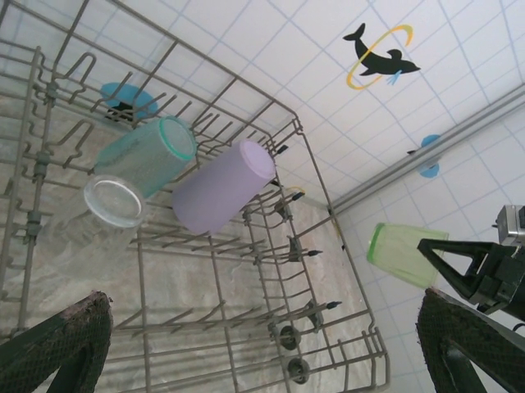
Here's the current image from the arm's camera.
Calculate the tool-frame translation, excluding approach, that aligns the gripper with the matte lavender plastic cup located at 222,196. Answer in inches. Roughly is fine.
left 2 and down 4
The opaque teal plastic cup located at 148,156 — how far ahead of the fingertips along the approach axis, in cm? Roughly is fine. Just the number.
25
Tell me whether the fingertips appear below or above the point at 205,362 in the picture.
above
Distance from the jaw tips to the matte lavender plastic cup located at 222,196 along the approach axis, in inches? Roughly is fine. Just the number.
11
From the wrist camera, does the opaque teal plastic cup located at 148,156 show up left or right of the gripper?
left
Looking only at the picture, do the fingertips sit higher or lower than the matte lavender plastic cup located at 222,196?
lower
